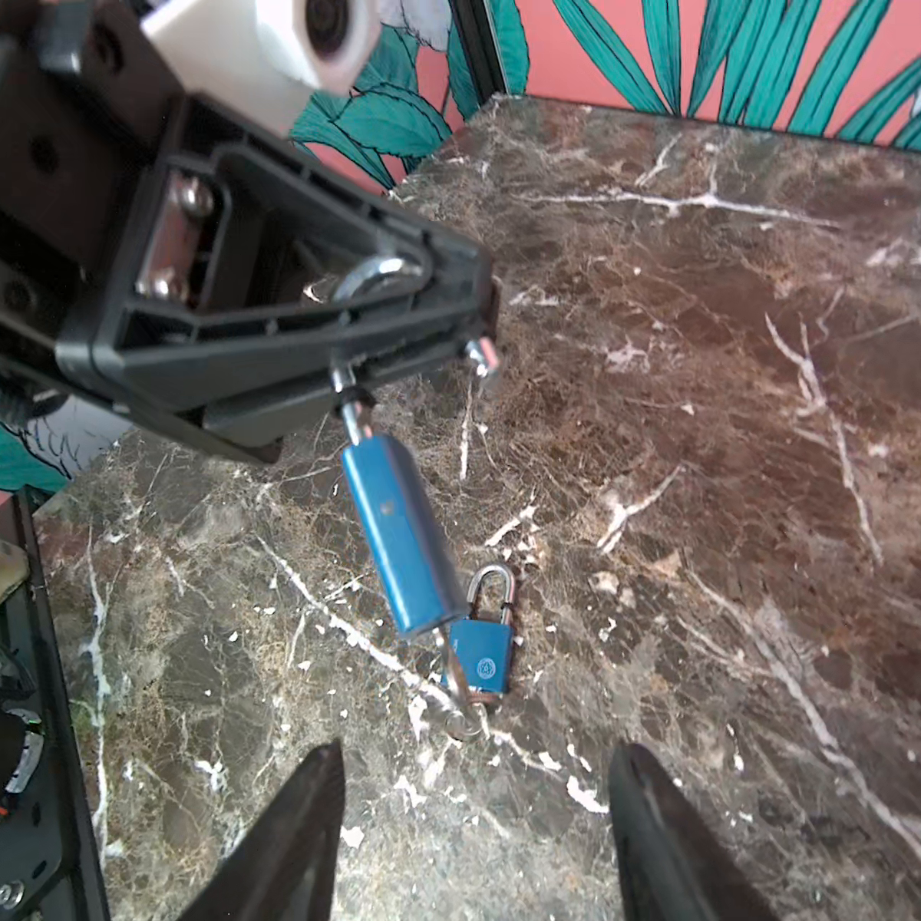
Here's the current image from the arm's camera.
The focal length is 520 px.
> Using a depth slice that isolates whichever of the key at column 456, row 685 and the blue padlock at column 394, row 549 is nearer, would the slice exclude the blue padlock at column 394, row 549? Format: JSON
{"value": "no"}
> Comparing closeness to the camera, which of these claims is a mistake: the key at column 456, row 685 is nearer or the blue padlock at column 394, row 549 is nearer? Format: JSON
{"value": "the key is nearer"}
